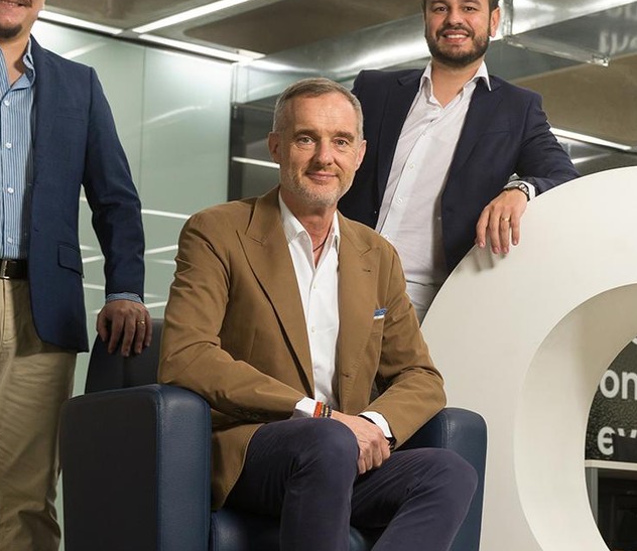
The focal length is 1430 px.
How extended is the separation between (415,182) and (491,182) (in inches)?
7.2

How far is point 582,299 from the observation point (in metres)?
3.27

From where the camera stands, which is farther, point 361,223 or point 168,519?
point 361,223

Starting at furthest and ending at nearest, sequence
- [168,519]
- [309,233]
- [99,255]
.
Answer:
[99,255]
[309,233]
[168,519]

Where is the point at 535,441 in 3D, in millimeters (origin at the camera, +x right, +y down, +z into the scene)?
(508, 389, 3371)

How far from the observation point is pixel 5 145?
10.1 feet

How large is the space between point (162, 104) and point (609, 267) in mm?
3968

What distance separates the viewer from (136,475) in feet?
8.44

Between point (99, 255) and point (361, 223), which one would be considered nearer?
point (361, 223)

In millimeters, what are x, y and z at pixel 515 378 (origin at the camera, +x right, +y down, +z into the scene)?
(454, 237, 3324)

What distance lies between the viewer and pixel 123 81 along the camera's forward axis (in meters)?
6.76

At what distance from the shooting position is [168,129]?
6891mm

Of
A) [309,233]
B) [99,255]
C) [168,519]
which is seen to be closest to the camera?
[168,519]

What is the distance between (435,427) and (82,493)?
2.34ft

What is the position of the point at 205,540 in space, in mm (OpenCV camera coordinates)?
(-204, 477, 2560)

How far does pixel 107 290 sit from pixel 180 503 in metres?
0.83

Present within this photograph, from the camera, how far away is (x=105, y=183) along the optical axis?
3242 millimetres

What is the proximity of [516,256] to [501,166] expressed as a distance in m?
0.26

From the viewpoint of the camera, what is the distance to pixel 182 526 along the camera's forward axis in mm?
2526

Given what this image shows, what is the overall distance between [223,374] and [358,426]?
27cm

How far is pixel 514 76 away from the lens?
239 inches

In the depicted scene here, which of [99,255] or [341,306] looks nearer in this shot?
[341,306]

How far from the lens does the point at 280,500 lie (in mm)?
2602
